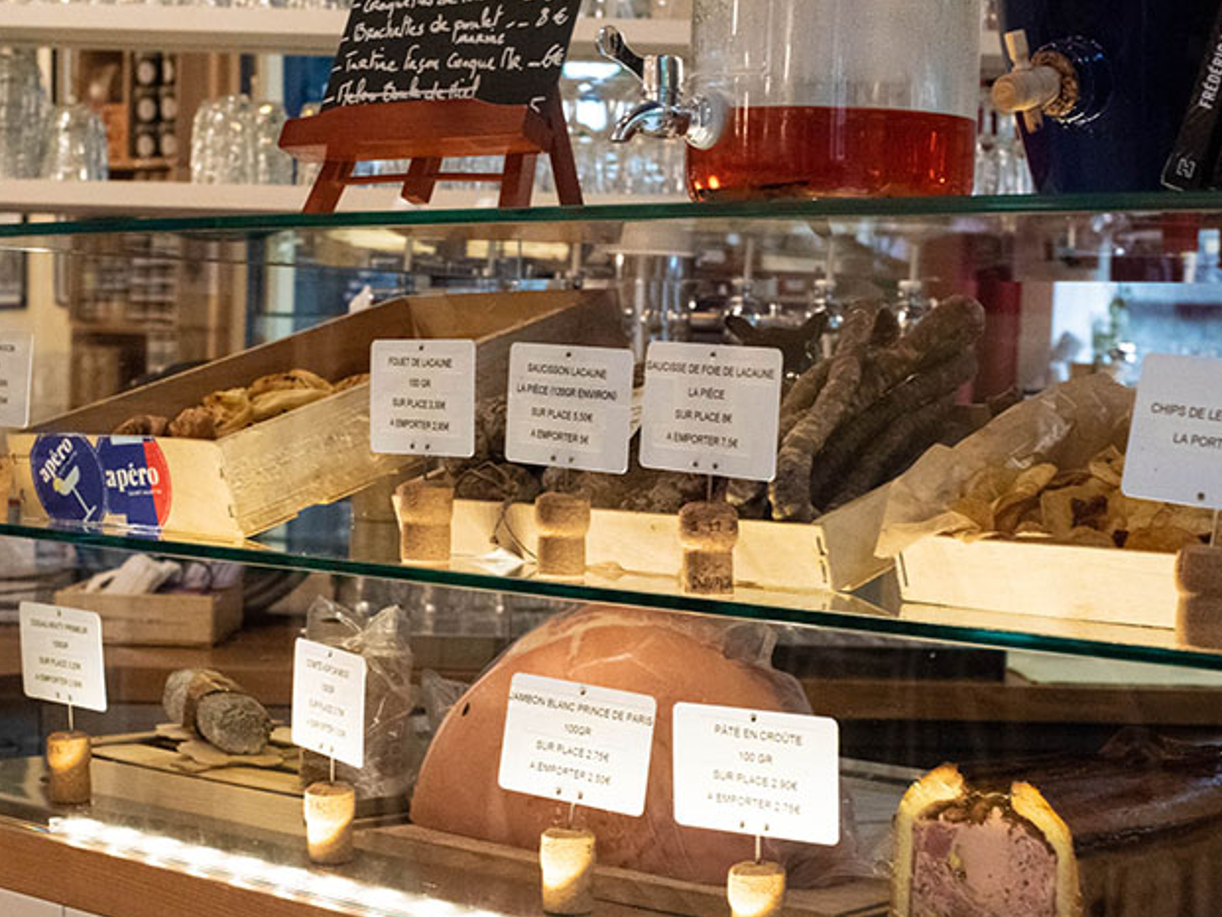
Query: Depth reading at the cork tag holder at x=1209, y=597? Use a full sentence.
Result: From the lens, the cork tag holder at x=1209, y=597 is about 1.22 m away.
Query: dist the wooden crate at x=321, y=427 to the wooden tray at x=650, y=888? Use a full sentence.
Result: A straight line from the wooden crate at x=321, y=427 to the wooden tray at x=650, y=888 would be 0.33 m long.
Query: What's the as-the-crow-flies distance from the cork tag holder at x=1209, y=597 to the whole ham at x=644, y=672? Use a full sentence.
Result: The segment joining the cork tag holder at x=1209, y=597 and the whole ham at x=644, y=672 has a length of 0.32 m.
Query: What's the distance to the wooden tray at x=650, y=888 from the camera position? Use a full sentence.
Result: Looking through the camera, the wooden tray at x=650, y=888 is about 1.42 m away.
